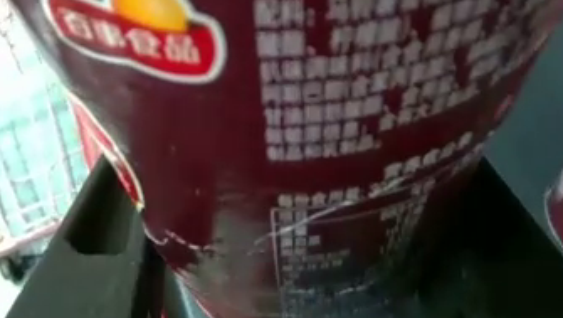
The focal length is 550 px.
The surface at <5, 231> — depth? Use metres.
1.160m
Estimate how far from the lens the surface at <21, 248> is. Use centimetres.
113.9cm
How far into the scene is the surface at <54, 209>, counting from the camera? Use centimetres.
120.2cm
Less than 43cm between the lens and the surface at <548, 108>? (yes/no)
yes
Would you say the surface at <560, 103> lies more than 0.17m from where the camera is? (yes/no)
yes
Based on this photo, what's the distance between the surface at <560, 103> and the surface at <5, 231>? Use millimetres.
1147mm
